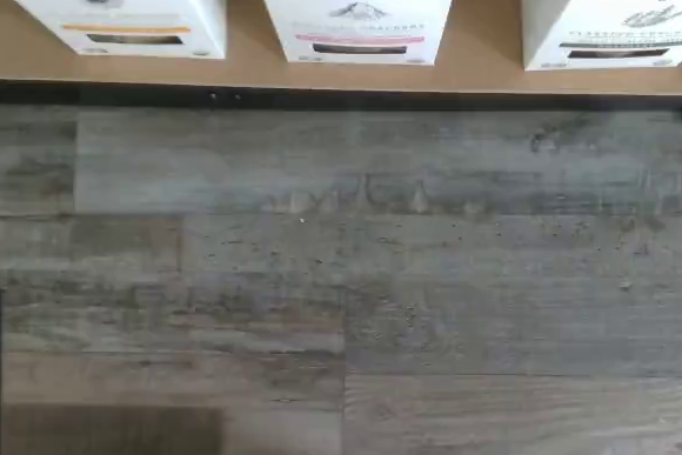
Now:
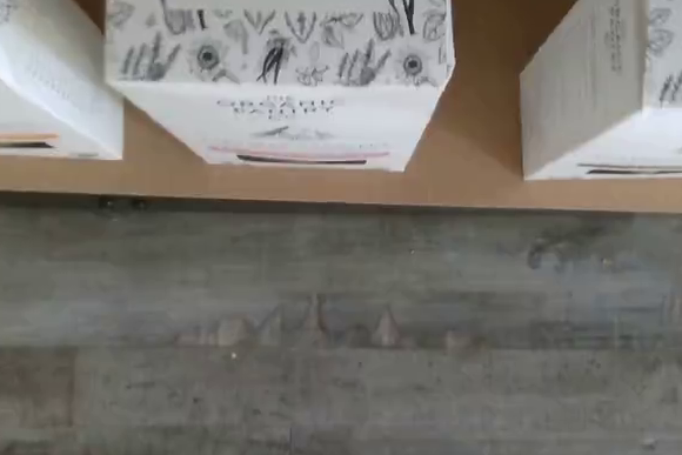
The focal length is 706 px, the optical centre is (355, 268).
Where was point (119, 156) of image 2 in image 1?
[223, 56]
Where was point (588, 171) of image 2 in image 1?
[568, 53]
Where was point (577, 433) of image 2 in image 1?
[568, 278]
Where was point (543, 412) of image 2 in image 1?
[542, 262]
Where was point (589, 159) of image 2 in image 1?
[566, 37]
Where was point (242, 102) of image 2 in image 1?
out of view
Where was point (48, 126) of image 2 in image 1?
[186, 16]
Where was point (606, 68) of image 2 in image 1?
out of view
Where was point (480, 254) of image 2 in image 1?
[492, 142]
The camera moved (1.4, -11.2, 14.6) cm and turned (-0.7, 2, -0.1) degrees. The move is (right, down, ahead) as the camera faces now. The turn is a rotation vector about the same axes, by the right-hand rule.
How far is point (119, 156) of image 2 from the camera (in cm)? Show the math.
In image 1: (223, 56)
Lens distortion: small
Without the rotation = (223, 56) rotated by (0.7, -2, 0.1) degrees = (197, 45)
Disparity in y = 45 − 156 = -111 px
Pixels from centre = 45 − 268 = -223 px
Depth = (focal length × move down − pixels from centre × move ahead) ÷ disparity = (706 × (-11.2) − (-223) × 14.6) ÷ (-111) = (-7907.2 − (-3255.8)) ÷ (-111) = -4651.4 ÷ (-111) = 41.9 cm
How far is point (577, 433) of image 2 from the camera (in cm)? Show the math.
In image 1: (568, 278)
Lens distortion: small
Without the rotation = (568, 278) rotated by (0.7, -2, 0.1) degrees = (541, 270)
Disparity in y = 270 − 433 = -163 px
Pixels from centre = 270 − 268 = 2 px
Depth = (focal length × move down − pixels from centre × move ahead) ÷ disparity = (706 × (-11.2) − 2 × 14.6) ÷ (-163) = (-7907.2 − 29.2) ÷ (-163) = -7936.4 ÷ (-163) = 48.7 cm
